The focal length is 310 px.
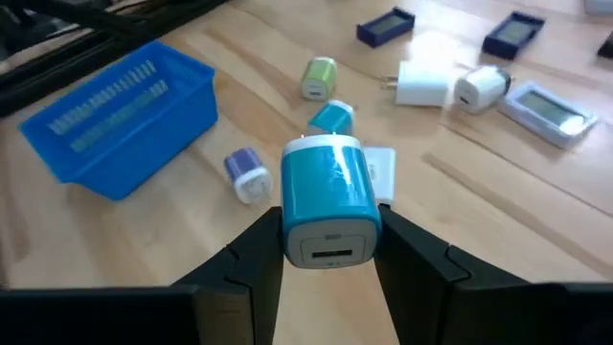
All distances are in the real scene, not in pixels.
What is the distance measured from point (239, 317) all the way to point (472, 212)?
0.730 feet

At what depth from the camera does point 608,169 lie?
9.19 inches

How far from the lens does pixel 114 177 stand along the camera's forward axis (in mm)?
261

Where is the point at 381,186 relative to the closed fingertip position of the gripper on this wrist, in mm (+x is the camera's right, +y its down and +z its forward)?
(45, -7, 118)

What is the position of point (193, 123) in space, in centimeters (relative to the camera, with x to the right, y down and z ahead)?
(-10.6, -4.6, 29.9)

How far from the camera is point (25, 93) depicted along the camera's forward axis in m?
0.39

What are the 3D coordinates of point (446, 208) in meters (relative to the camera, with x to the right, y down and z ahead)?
(0.107, 0.028, 0.235)

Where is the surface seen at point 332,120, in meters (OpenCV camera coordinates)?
(0.024, -0.043, 0.266)

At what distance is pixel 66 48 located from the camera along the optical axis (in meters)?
0.43

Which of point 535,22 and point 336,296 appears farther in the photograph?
point 535,22

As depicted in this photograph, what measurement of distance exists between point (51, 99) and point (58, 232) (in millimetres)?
225

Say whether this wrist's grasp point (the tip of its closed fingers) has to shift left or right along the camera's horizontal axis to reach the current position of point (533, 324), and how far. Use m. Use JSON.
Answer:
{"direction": "right", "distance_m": 0.019}

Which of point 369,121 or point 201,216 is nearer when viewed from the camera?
point 201,216

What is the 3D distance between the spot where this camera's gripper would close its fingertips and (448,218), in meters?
0.15

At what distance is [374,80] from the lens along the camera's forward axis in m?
0.33

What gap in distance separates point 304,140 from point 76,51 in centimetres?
47.8

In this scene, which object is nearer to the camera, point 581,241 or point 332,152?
point 332,152

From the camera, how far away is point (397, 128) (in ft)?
0.94

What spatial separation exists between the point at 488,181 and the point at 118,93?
0.36 m

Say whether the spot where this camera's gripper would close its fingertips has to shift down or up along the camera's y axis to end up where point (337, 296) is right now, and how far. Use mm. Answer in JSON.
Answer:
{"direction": "down", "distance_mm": 66}

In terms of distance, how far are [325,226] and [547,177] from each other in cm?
23.3

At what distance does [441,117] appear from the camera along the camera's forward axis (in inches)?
11.31

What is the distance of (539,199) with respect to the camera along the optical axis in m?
0.23

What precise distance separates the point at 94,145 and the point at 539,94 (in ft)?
1.42

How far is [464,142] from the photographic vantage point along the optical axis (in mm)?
267

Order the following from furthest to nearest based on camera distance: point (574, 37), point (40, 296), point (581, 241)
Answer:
point (574, 37)
point (581, 241)
point (40, 296)

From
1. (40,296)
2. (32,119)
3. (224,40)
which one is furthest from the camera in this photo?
(224,40)
